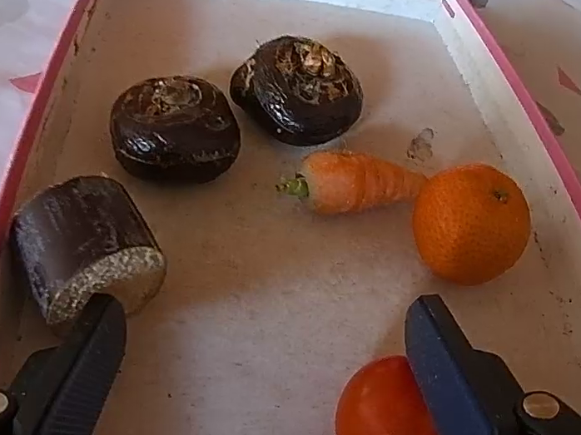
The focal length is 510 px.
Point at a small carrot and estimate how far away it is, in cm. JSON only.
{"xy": [335, 180], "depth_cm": 15.7}
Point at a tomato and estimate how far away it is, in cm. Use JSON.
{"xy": [382, 421], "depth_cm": 10.4}
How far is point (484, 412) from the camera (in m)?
0.07
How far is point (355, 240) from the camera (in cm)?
16.4
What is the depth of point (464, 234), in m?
0.14
